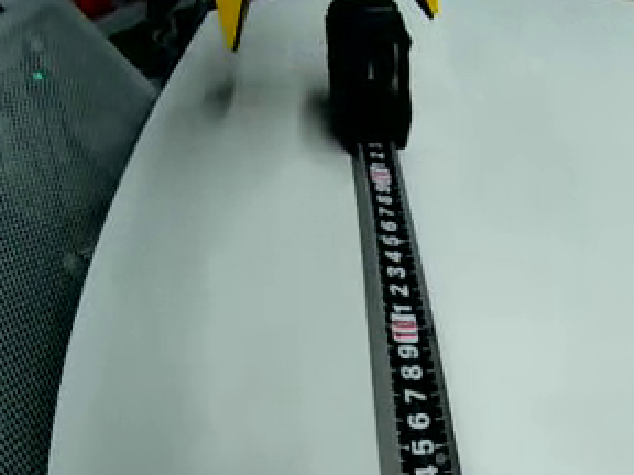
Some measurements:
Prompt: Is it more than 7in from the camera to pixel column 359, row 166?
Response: Yes

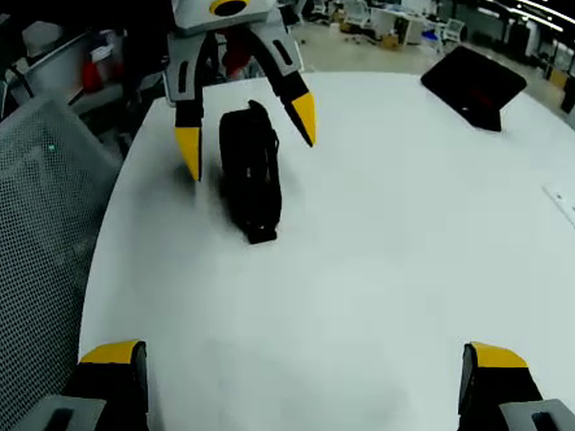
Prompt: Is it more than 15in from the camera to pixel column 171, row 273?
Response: No

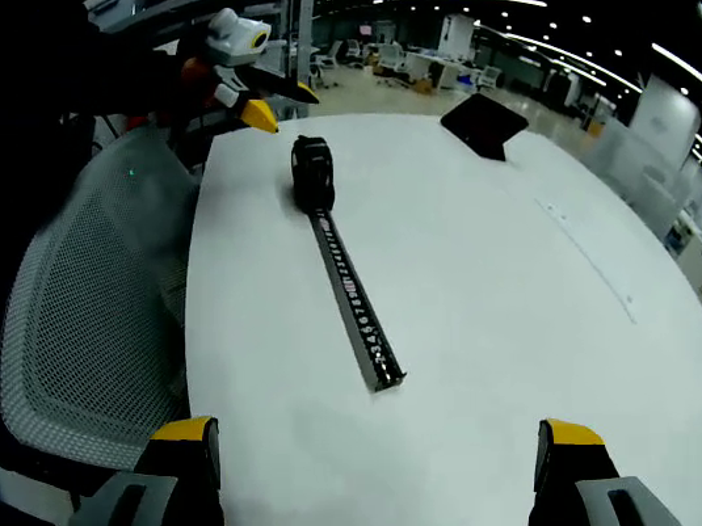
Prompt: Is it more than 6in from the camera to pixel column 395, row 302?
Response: Yes

